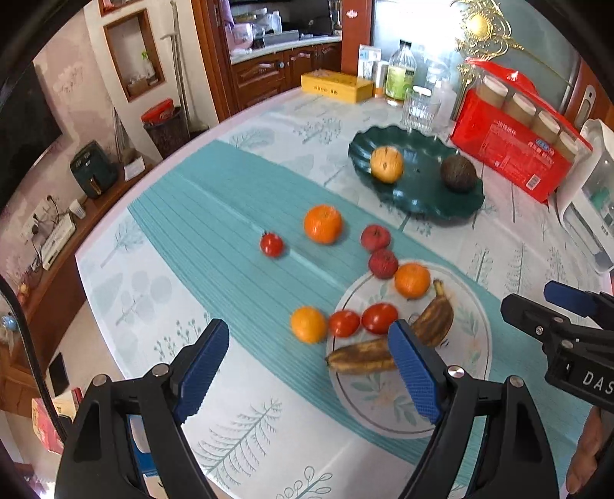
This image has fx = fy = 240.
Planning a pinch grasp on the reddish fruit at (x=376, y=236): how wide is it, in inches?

Approx. 1.2 in.

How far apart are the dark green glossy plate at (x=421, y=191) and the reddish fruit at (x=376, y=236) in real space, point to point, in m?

Approx. 0.141 m.

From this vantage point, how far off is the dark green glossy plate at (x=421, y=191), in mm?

Approx. 320 mm.

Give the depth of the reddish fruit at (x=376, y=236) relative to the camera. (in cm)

Approx. 25.6 cm.

